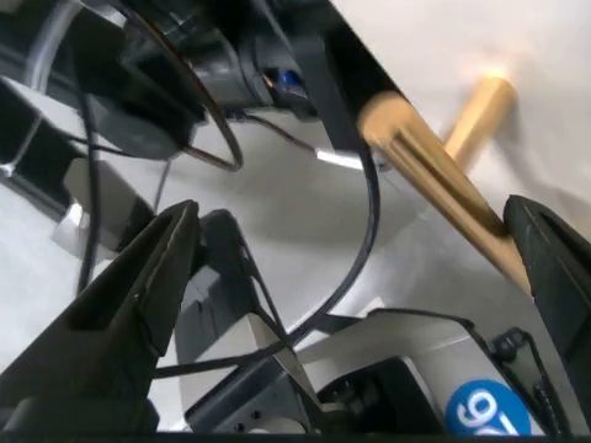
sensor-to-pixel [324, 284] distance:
104 cm
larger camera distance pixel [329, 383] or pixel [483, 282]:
pixel [483, 282]
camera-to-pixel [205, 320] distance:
52 cm
